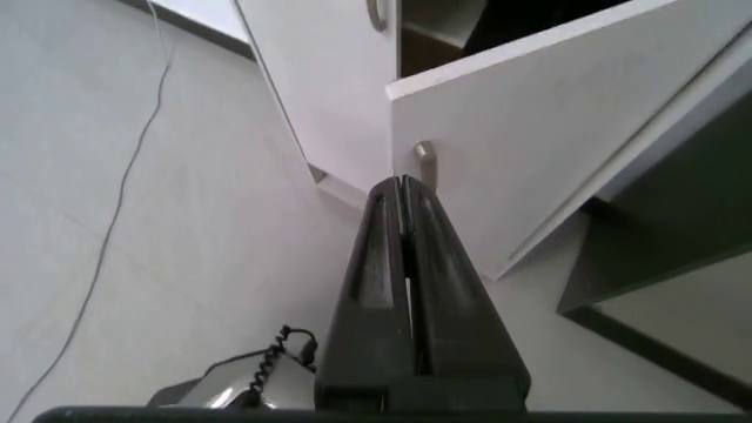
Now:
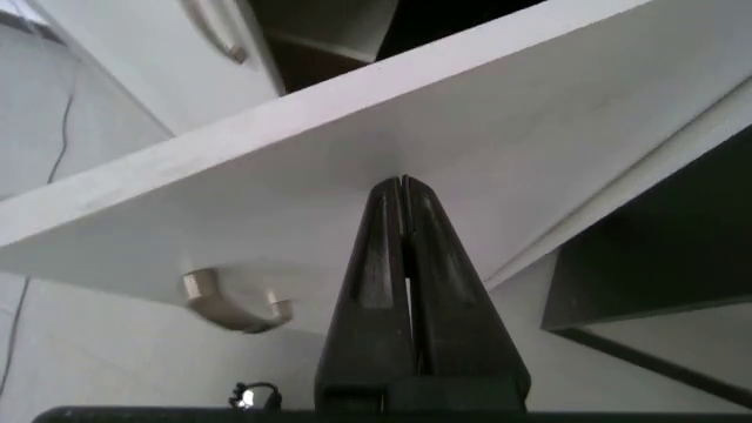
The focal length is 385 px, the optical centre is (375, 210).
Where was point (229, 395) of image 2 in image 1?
[274, 330]
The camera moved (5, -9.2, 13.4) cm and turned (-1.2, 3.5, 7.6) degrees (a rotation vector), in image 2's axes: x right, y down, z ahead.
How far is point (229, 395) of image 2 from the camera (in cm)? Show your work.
In image 1: (274, 330)
Lens distortion: small
Corrected for the turn = (274, 330) rotated by (1.2, -3.5, -7.6) degrees = (266, 337)
Parallax in y = 337 - 395 = -58 px
Pixels from centre = 337 - 210 = 127 px
Depth = (focal length · move down - pixels from centre · move ahead) / parallax = (385 · (-9.2) - 127 · 13.4) / (-58) = (-3542 - 1701.8) / (-58) = -5243.8 / (-58) = 90.4 cm
